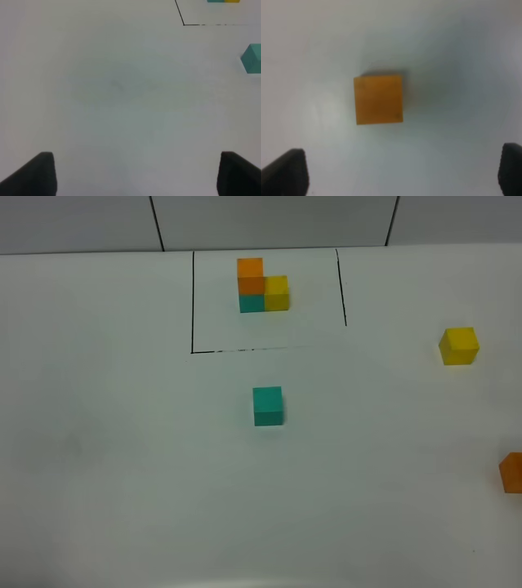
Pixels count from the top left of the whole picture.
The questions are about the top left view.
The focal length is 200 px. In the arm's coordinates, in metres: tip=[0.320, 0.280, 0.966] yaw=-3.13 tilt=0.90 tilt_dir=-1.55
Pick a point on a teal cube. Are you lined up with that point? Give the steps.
Teal cube: pixel (253, 58)
Where the gripper would land, going straight down: (130, 192)
Error right in the picture ≈ 0.235 m
Error up in the picture ≈ 0.232 m
Picture right, in the arm's axes = (cos(yaw), sin(yaw)) = (cos(-3.13), sin(-3.13)) = (-1.000, -0.012)
Picture up, in the arm's axes = (-sin(yaw), cos(yaw)) = (0.012, -1.000)
Move = error right × picture right + error up × picture up = 0.235 × (-1.000, -0.012) + 0.232 × (0.012, -1.000) = (-0.232, -0.235) m
New position = tip + move = (0.320, 0.280) + (-0.232, -0.235) = (0.088, 0.045) m
Distance to move = √((-0.232)² + (-0.235)²) = 0.330 m
Lined up (within 0.02 m)? 0.330 ≥ 0.02, so no
